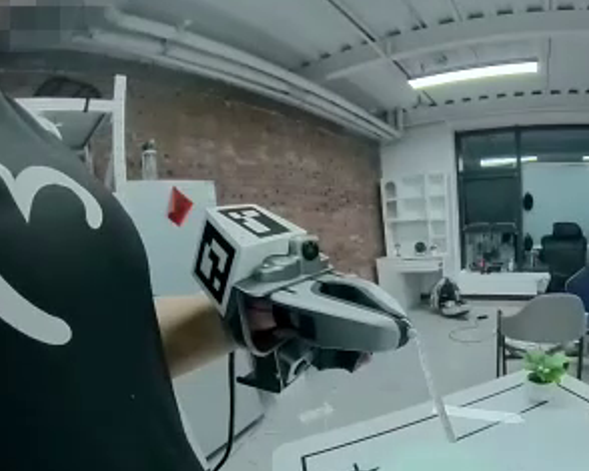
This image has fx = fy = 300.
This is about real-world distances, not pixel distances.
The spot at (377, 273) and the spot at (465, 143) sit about 246cm from each other.
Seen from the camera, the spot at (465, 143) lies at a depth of 424cm.
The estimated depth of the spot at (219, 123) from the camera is 286cm.
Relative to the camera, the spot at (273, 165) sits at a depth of 328cm.
